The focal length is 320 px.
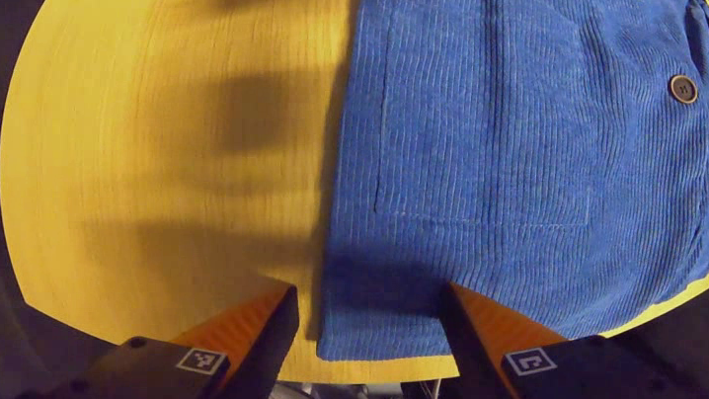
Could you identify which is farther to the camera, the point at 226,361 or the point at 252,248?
the point at 252,248

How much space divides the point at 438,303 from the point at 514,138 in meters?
0.099

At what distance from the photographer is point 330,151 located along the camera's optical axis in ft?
0.475

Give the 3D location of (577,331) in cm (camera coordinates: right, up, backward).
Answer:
(13.9, -9.8, -14.7)

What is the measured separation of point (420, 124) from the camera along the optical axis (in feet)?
0.450

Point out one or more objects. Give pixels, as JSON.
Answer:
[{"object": "shirt", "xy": [526, 134]}, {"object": "table", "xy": [151, 114]}]

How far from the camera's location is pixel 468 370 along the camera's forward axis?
0.096 meters

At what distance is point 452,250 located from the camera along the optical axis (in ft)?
0.468

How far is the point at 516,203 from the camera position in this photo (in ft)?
0.455

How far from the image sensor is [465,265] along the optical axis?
14.3 centimetres

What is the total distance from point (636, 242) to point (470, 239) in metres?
0.122

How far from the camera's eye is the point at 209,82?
5.60 inches

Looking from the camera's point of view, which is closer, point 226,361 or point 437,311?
point 226,361

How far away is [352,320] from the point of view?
150 mm

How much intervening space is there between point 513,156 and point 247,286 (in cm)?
15.6

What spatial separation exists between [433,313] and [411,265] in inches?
1.32

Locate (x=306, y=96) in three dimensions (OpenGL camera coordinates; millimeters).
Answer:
(-23, 55, -141)

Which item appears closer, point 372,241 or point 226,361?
point 226,361
